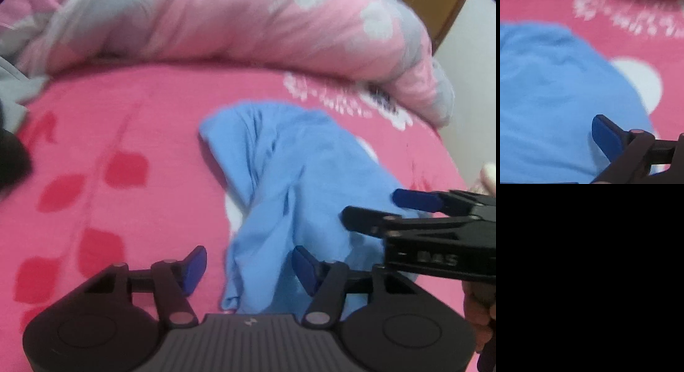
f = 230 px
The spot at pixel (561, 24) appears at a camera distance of 33.1 centimetres.
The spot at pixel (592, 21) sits 34.8 centimetres from the camera.
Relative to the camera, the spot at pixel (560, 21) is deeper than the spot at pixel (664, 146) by 24.0 centimetres.
